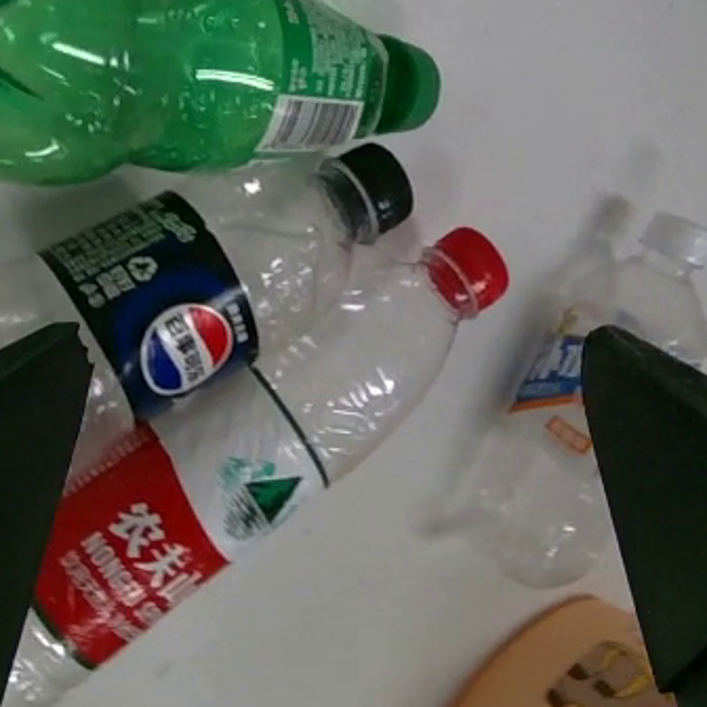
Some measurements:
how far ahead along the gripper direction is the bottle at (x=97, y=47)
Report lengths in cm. 5.6
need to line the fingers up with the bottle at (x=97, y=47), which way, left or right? left
